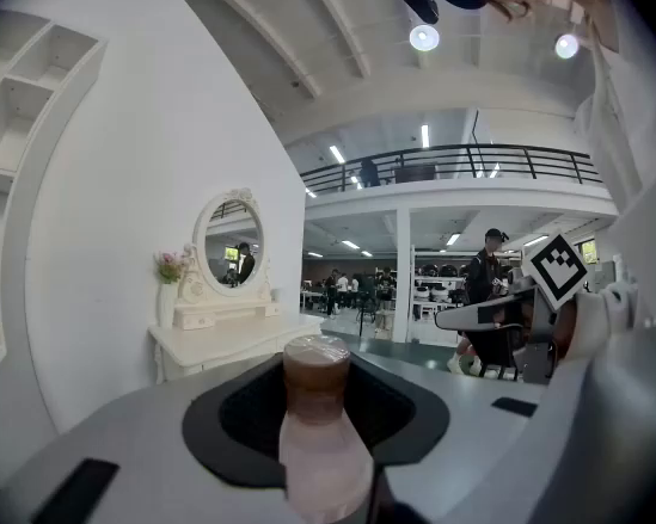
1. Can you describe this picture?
A wide-angle view from a robot or gripper shows a pinkish bottle up close, with a white vanity to the left and a large workspace with people and a railed upper level behind.
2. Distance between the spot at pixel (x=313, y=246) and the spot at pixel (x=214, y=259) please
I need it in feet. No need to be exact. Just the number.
16
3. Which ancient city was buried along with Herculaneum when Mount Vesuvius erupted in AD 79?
The Roman city of Pompeii was buried in that eruption.
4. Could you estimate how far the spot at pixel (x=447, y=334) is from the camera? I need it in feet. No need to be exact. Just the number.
10
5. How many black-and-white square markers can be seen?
There is one black-and-white square marker.
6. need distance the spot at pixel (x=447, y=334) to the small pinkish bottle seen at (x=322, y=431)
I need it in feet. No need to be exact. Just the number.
13
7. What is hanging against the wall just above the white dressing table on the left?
An oval mirror with an ornate white frame
